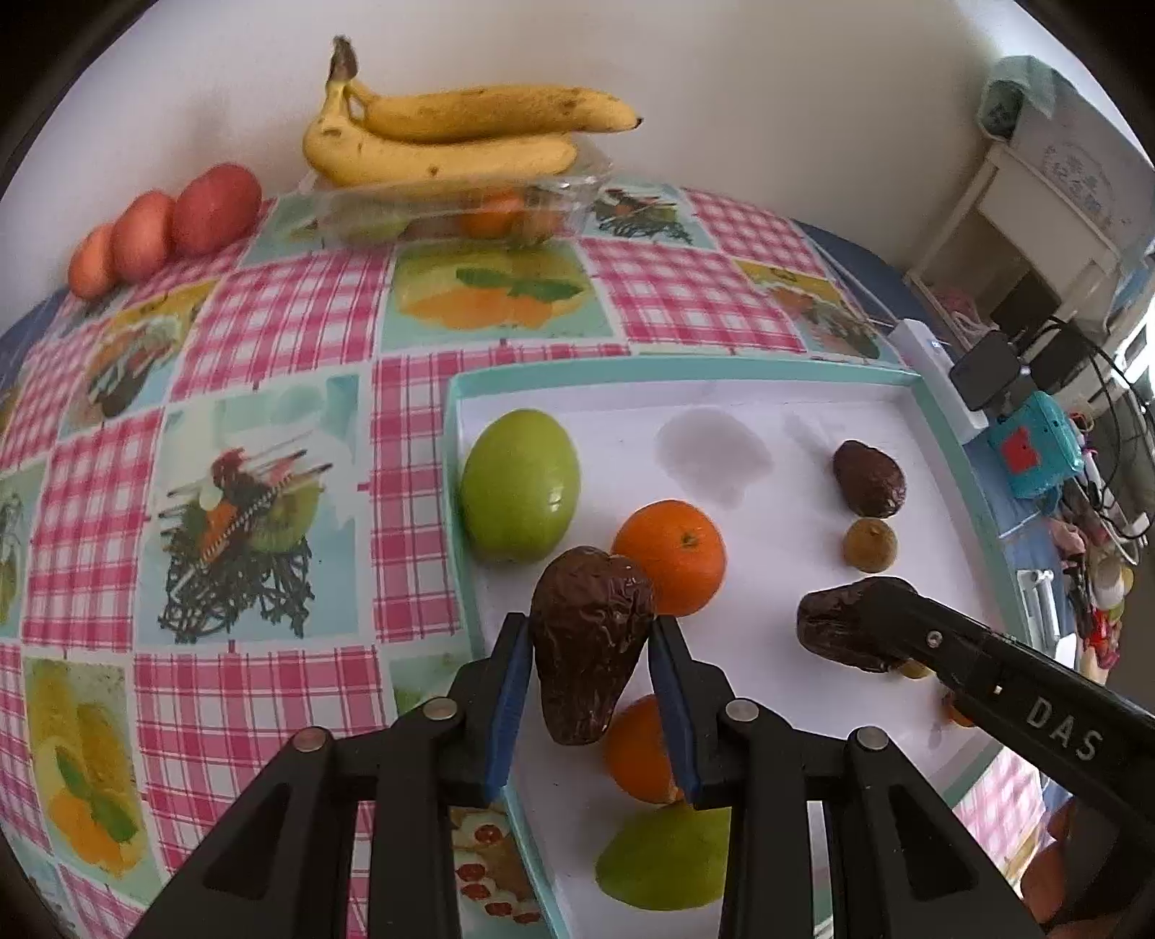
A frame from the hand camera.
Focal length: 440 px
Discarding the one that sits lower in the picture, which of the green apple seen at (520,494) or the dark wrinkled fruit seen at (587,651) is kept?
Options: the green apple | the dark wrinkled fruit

the green apple

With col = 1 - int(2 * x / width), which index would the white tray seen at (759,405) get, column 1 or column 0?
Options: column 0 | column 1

column 0

